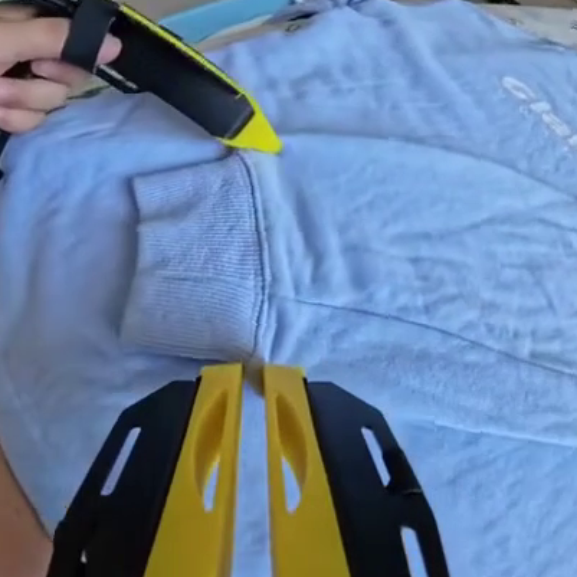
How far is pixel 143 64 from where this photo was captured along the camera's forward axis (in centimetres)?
20.8

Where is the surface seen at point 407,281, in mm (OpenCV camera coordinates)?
(72, -6, 247)

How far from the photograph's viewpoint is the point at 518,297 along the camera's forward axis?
0.254 m

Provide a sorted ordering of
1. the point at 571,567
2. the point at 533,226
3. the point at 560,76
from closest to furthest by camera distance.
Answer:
the point at 571,567 → the point at 533,226 → the point at 560,76

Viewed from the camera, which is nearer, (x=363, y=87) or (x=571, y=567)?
(x=571, y=567)

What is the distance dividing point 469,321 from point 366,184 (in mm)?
108

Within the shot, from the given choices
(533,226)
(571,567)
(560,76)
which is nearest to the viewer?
(571,567)

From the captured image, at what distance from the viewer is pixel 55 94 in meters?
0.211

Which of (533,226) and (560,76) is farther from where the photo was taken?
(560,76)

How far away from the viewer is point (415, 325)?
239 millimetres

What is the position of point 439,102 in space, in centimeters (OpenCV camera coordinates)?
(13.1, -16.6, 33.8)

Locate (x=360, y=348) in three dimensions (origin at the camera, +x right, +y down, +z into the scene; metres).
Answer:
(0.041, 0.033, 0.232)

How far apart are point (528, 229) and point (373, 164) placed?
12.6 cm

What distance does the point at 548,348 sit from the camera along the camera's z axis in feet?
0.792

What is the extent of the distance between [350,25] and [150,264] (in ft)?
1.065

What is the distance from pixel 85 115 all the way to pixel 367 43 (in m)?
0.260

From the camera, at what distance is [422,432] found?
0.221m

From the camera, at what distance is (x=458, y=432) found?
221mm

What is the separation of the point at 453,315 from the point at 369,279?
5.7 cm

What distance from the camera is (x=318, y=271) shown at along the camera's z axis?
0.243 metres

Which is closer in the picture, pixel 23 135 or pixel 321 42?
pixel 23 135

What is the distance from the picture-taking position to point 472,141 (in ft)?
1.046

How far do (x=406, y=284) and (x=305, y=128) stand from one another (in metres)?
0.134
